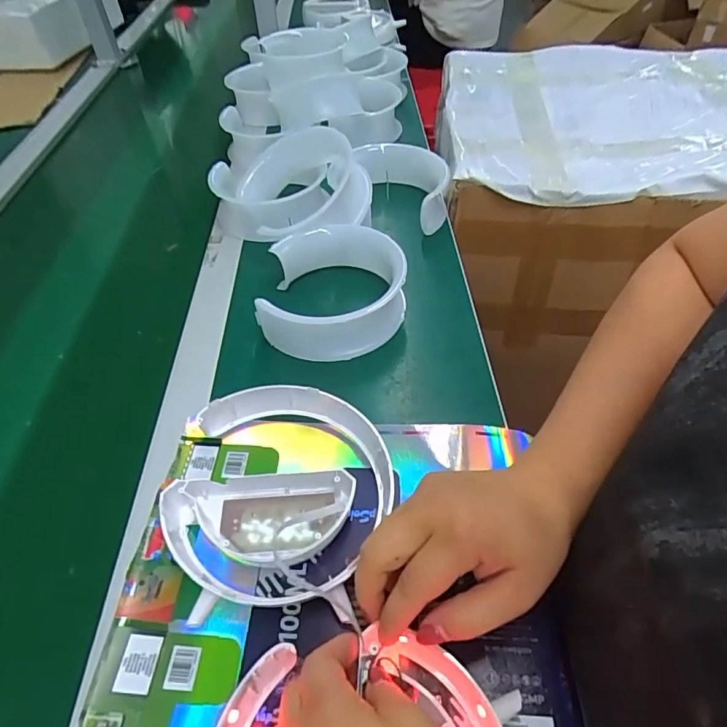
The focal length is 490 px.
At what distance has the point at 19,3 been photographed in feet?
3.294

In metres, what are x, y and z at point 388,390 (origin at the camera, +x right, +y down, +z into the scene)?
(0.022, 0.023, 0.427)

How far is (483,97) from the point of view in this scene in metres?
0.733

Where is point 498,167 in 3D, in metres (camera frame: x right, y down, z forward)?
(0.163, -0.238, 0.594)

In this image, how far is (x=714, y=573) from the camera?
171 millimetres

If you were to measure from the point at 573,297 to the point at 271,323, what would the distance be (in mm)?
419

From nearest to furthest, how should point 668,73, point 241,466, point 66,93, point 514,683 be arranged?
point 514,683 → point 241,466 → point 668,73 → point 66,93

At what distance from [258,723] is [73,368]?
0.363 metres

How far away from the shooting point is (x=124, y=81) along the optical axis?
104.9 centimetres

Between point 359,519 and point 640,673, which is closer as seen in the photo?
point 640,673

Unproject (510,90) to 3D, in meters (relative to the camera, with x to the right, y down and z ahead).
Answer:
(0.219, -0.407, 0.730)

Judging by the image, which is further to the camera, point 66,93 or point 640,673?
point 66,93

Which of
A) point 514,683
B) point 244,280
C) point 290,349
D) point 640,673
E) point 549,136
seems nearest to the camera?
point 640,673

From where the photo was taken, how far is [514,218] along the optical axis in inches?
23.31

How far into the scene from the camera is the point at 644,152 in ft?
2.010

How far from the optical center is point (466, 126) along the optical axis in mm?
679

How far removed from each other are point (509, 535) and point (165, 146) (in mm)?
2088

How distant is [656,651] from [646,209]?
504 mm

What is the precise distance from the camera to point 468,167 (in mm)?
589

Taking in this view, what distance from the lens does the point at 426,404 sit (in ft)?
1.342

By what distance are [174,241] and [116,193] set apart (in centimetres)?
51.6

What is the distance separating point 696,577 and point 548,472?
0.110 m

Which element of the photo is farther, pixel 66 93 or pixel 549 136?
pixel 66 93
